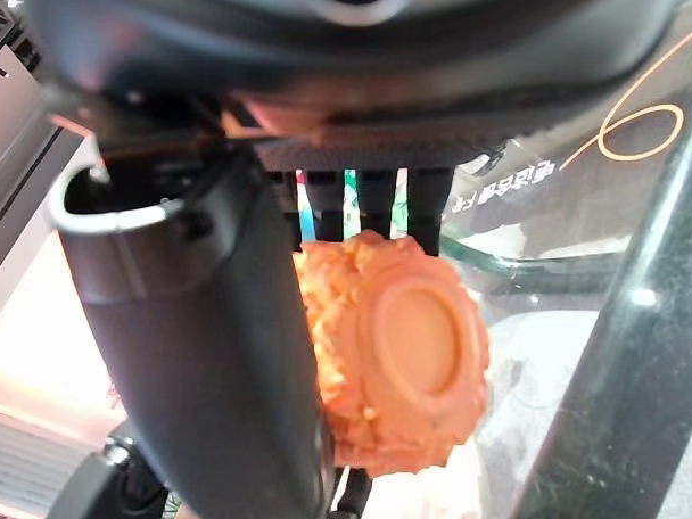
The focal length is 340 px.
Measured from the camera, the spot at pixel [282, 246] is 6.2cm away.
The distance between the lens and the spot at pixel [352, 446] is 9.4cm.
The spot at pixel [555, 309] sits 30.1cm from the camera.
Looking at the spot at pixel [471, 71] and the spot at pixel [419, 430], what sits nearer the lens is the spot at pixel [471, 71].
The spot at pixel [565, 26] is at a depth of 4.4cm.
